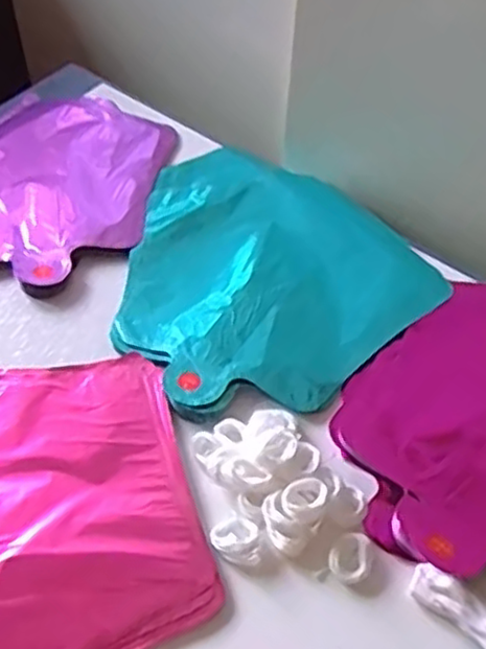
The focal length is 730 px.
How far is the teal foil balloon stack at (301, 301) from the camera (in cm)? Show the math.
Endpoints: (160, 172), (358, 370)
Physical size ~ 21.2 cm
Size in pixels = sqrt((358 - 160)**2 + (370 - 172)**2) = 280 px
Distance from the camera = focal length * physical size / size in pixels = 730 * 21.2 / 280 = 55.3 cm
